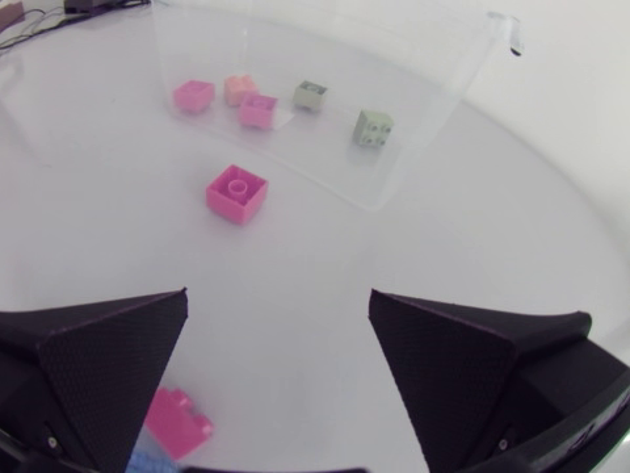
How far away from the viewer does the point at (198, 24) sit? 16.5cm
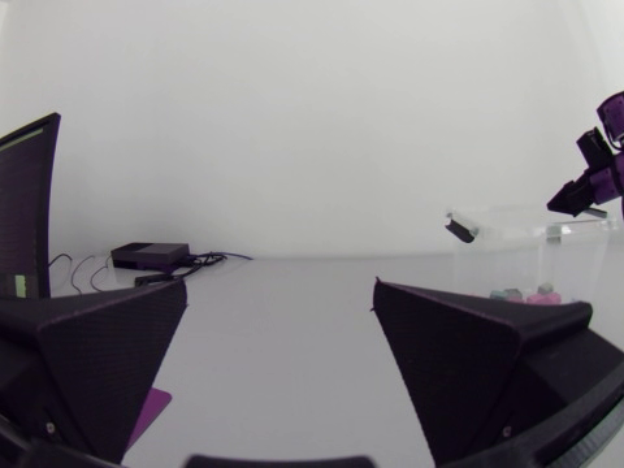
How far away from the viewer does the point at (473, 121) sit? 67.7cm
